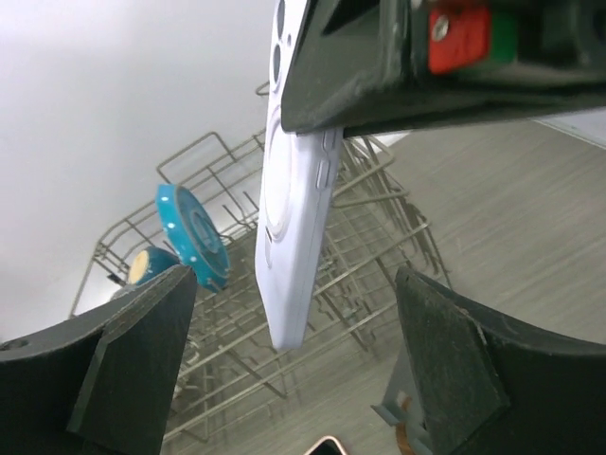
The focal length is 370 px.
**Which of these is closer to the viewer: the point at (137, 17) or the point at (40, 440)?**
The point at (40, 440) is closest.

**From the camera, how far is the point at (433, 221)?**
Around 557 millimeters.

**is the camera less than 400 millimeters away from the point at (94, 45)
Write 1 for yes and 0 for no.**
0

**Compute the depth of the point at (393, 363) in camera coordinates.**
Maybe 433 millimeters.

**how far away is the point at (433, 221) from the point at (393, 363)**
They're about 227 millimeters apart.

**Estimate the real-world distance between the point at (137, 17) and the point at (94, 45).**
Estimated: 81 millimeters.

**The point at (346, 99) is how far from the camera?**
77 millimeters, roughly.

**For this image, is the point at (577, 123) less than 300 millimeters away from the camera? Write 1 for yes and 0 for no.**
0

